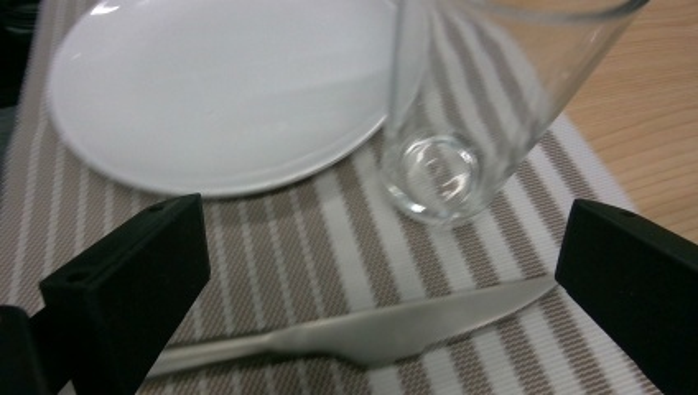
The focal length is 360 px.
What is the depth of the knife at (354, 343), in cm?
13.4
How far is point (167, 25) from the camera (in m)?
0.233
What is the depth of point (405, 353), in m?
0.141
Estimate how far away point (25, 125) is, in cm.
20.1
